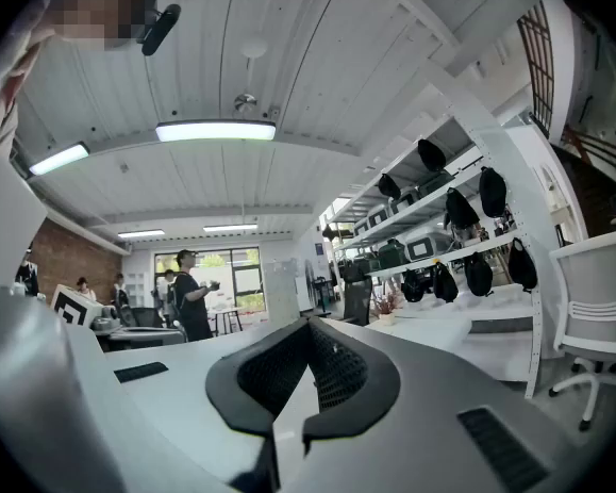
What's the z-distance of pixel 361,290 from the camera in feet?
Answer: 5.1 ft.
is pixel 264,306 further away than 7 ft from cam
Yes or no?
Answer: Yes.
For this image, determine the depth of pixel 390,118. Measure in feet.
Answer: 5.2 ft.
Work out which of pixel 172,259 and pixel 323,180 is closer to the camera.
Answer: Pixel 323,180.
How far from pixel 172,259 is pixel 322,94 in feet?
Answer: 19.0 ft.
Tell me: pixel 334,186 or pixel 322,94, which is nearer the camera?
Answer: Pixel 322,94.
